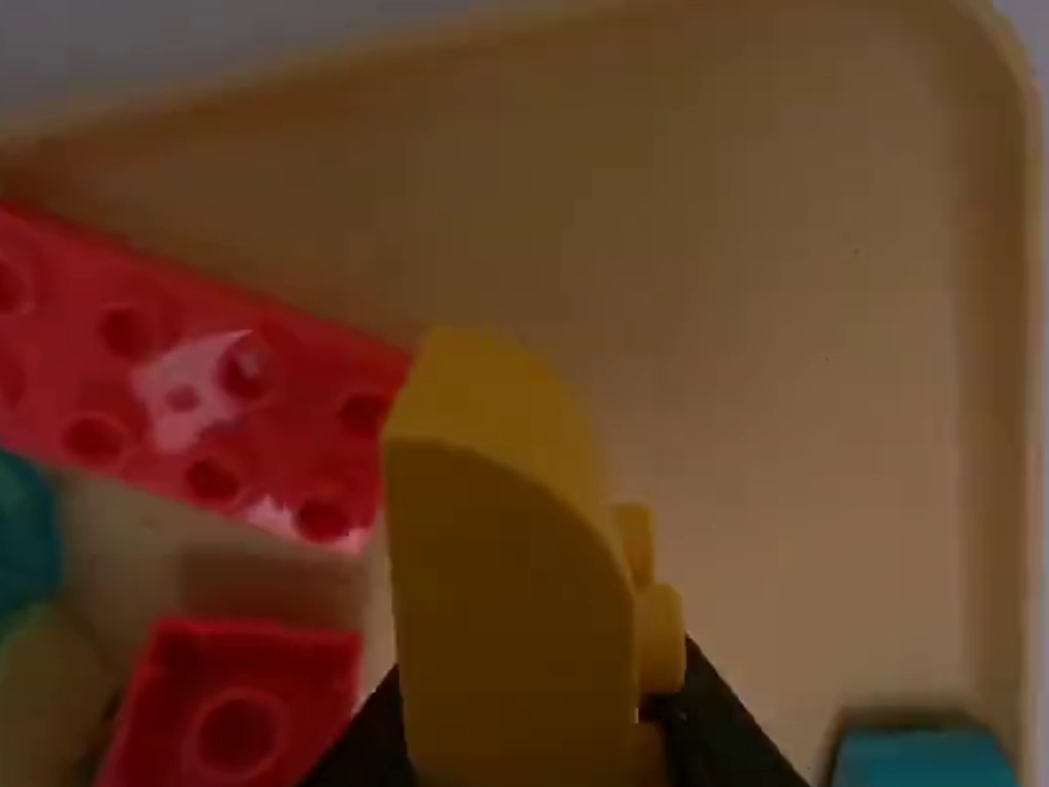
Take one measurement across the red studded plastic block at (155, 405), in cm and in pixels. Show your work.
Actual span ~ 3.1 cm
Endpoints: (130, 481), (199, 276)
Apparent span = sqrt((199 - 130)**2 + (481 - 276)**2) = 216 px
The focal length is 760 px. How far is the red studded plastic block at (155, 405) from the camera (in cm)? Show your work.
Depth = focal length * actual span / apparent span = 760 * 3.1 / 216 = 10.9 cm
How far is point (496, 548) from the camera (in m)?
0.062
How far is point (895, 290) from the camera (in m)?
0.127
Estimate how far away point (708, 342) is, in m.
0.125
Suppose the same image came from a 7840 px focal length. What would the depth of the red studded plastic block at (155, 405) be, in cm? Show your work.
Depth = focal length * actual span / apparent span = 7840 * 3.1 / 216 = 112.5 cm
